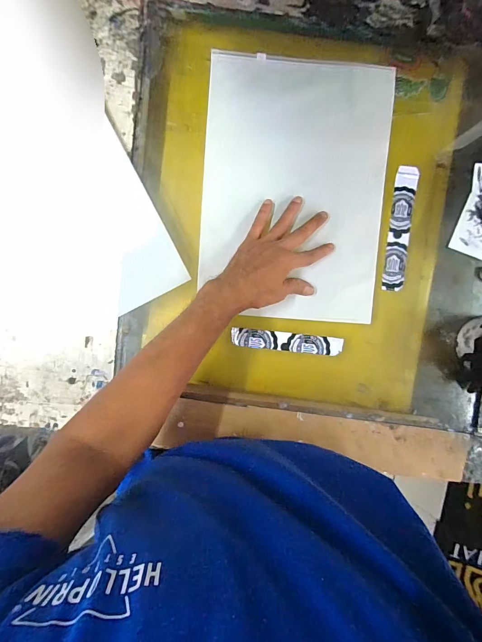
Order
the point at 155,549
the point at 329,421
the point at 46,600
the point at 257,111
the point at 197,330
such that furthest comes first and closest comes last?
the point at 329,421
the point at 257,111
the point at 197,330
the point at 155,549
the point at 46,600

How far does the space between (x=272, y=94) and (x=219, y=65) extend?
7.9 cm

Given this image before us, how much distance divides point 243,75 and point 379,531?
524mm

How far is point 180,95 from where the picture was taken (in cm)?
50.1

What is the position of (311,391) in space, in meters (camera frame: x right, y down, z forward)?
(0.111, 0.111, 0.541)

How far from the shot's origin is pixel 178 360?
0.37m

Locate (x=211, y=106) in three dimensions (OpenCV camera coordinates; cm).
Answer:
(-3.9, -28.5, 45.6)

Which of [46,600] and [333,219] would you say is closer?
[46,600]

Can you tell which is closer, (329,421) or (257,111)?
(257,111)

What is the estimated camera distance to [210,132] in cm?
46.2

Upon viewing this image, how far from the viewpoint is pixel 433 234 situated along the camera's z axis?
0.52 metres

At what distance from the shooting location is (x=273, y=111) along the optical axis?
458mm

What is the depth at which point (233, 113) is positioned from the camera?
17.99 inches

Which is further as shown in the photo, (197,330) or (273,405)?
(273,405)

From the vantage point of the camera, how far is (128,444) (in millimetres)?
328

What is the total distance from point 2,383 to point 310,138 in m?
0.55

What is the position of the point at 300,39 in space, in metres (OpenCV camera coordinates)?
(0.080, -0.380, 0.464)

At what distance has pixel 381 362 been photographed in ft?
1.71

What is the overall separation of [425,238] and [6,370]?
0.65 meters

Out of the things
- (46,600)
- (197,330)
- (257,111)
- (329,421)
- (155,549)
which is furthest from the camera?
(329,421)

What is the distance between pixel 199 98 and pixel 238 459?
1.631ft

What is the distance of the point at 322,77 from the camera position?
0.45 metres

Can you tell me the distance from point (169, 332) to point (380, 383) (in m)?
0.33
